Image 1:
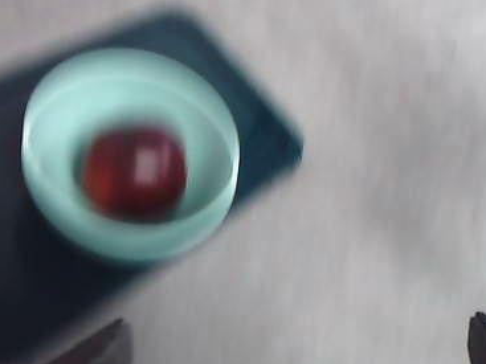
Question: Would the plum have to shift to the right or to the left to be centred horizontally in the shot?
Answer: right

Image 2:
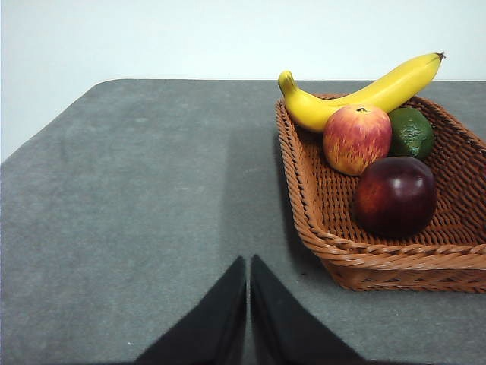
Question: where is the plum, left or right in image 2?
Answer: right

